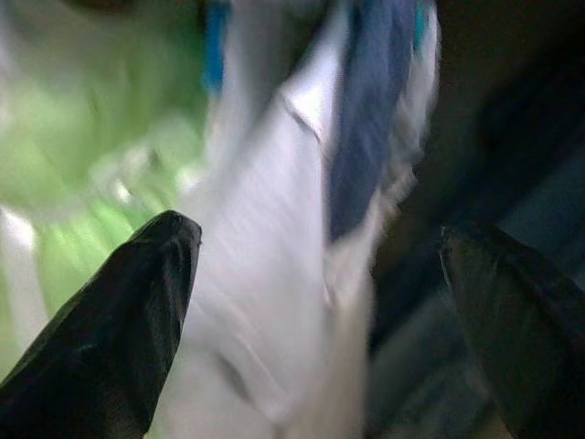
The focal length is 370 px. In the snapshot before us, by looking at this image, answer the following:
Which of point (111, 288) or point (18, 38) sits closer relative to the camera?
point (111, 288)

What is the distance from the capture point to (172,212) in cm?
9.4

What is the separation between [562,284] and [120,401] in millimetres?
82

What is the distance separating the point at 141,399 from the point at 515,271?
7.5 cm

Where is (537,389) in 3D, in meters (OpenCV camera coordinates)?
(0.044, 0.031, 0.067)

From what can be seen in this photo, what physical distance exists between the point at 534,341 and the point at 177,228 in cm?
7.5

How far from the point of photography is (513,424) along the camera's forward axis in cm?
7.5

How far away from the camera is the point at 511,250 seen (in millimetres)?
78

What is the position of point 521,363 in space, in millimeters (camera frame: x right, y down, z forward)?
(43, 28, 70)

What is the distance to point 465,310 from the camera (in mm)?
93

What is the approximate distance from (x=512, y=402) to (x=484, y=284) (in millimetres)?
23

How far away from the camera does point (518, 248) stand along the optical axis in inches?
3.12

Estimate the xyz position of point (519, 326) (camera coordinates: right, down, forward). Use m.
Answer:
(0.043, 0.021, 0.070)

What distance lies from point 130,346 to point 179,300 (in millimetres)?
26

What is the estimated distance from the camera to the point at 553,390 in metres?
0.063

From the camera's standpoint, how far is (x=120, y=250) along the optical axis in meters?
0.076

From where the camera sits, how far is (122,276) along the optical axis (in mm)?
68

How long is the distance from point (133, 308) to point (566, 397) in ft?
0.241

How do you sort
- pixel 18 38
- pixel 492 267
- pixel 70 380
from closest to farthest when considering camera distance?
pixel 70 380, pixel 492 267, pixel 18 38

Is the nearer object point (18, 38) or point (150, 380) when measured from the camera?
point (150, 380)

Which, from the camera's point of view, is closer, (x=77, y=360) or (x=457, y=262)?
(x=77, y=360)

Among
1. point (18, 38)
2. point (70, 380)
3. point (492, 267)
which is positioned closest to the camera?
point (70, 380)

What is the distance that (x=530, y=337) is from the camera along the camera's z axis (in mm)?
67
